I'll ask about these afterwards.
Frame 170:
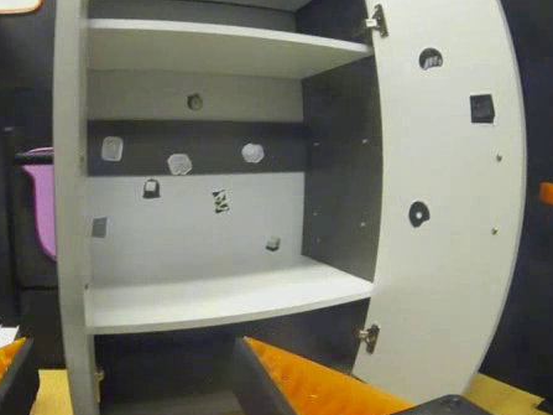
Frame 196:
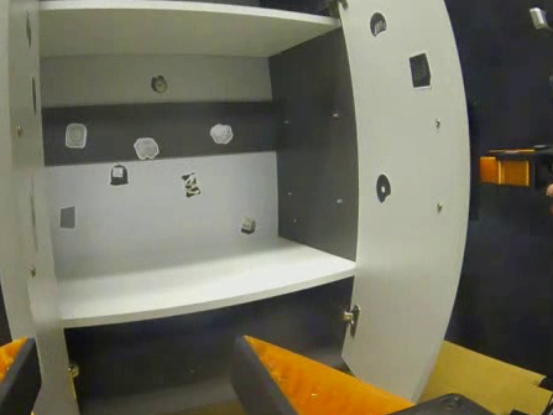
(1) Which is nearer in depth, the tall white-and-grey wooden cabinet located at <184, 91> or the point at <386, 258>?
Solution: point at <386, 258>
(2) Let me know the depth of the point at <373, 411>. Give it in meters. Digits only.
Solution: 0.103
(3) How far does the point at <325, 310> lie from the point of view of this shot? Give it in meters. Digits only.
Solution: 0.709
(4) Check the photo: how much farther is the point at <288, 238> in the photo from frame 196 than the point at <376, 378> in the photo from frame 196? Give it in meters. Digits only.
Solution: 0.251
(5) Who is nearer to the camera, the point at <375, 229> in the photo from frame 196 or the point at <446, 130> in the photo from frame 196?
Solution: point at <446, 130> in the photo from frame 196
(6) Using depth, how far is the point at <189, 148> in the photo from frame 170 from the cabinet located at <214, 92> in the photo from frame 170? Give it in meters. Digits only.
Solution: 0.143
